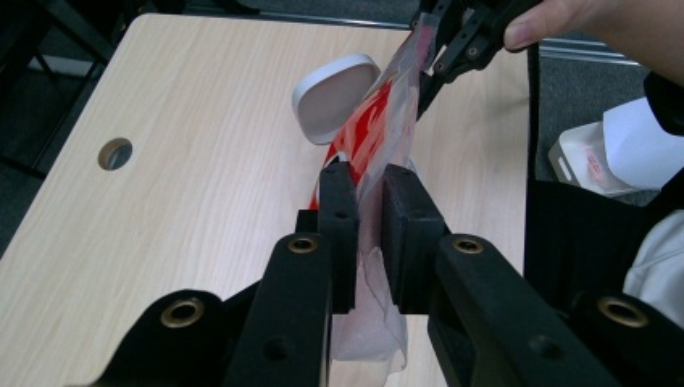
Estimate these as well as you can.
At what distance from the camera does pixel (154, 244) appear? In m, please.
0.412 meters.
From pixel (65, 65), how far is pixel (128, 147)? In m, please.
1.481 meters.
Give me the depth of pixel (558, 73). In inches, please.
44.9 inches.
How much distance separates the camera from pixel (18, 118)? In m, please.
1.446 meters.
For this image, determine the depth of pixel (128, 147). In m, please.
0.470 meters.
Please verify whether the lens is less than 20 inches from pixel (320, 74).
Yes.
